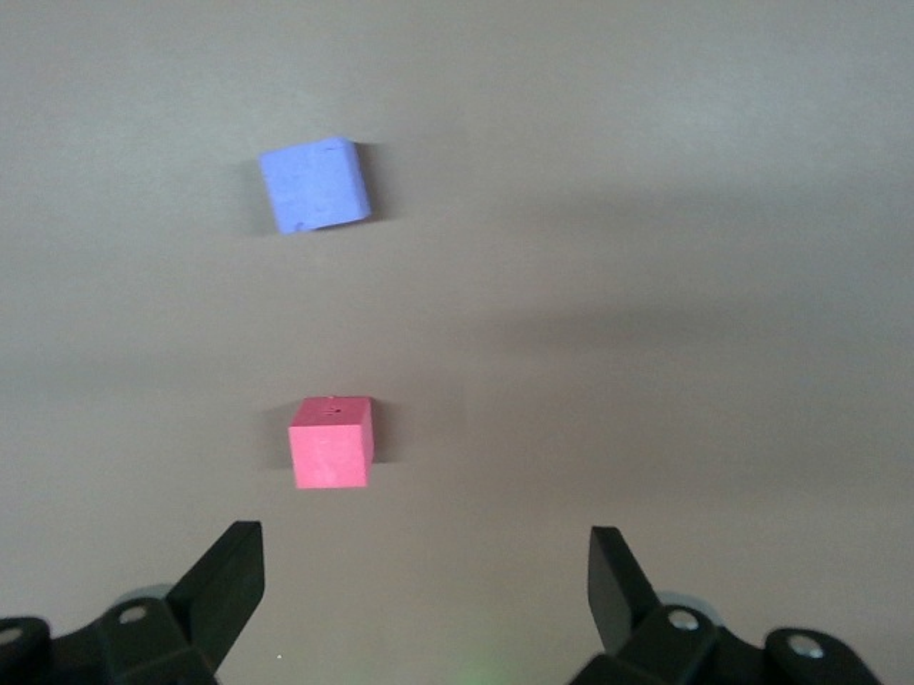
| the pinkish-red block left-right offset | 9.8 centimetres to the left |
